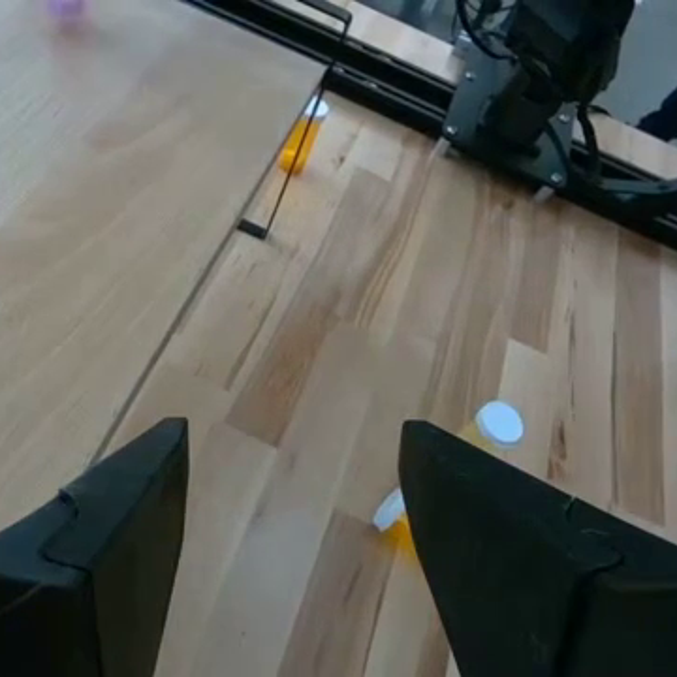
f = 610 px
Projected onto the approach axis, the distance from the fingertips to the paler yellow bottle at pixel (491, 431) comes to 21.6 centimetres.
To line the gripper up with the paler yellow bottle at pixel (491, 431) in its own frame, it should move 12.8 centimetres to the right and 11.2 centimetres down.
